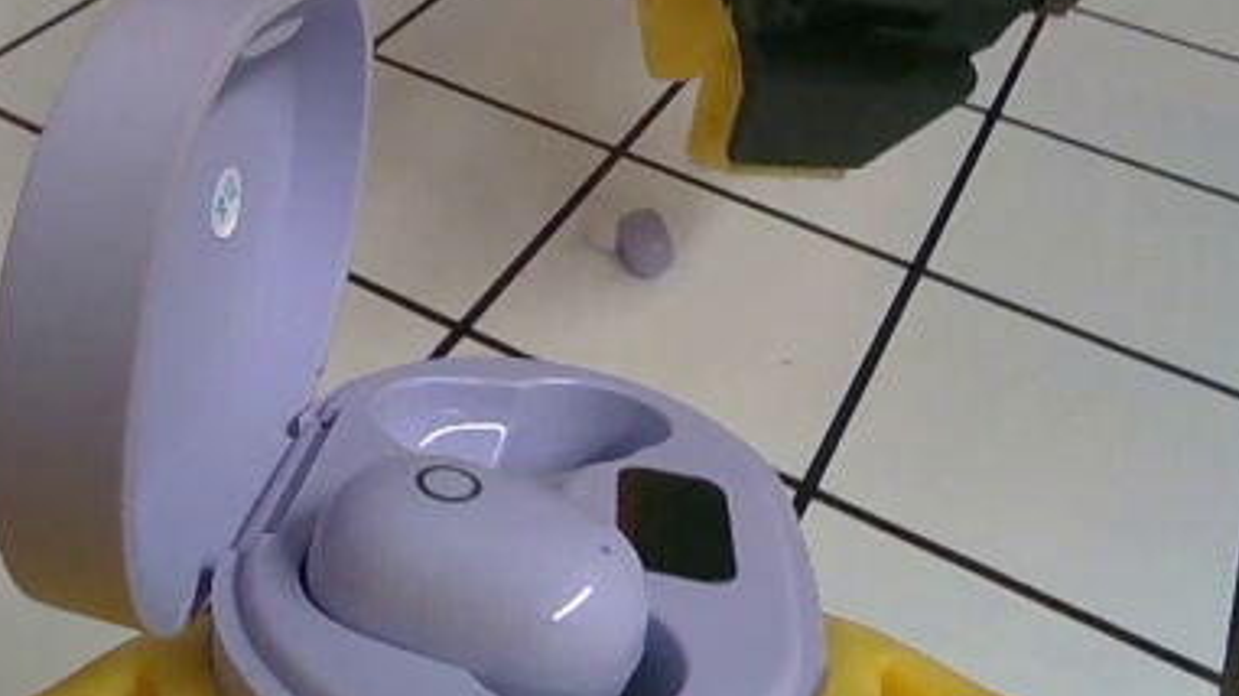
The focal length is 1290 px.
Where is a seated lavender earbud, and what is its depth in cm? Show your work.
Location: (460, 561)
Edges: (332, 504), (642, 646)
Span in the image = √((642 − 332)² + (646 − 504)²) = 341 px
True span ≈ 2.1 cm
Depth = focal length × true span / span in the image = 1290 × 2.1 / 341 = 7.9 cm
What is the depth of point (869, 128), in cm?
29.1
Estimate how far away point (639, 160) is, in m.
0.42
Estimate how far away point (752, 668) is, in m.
0.08
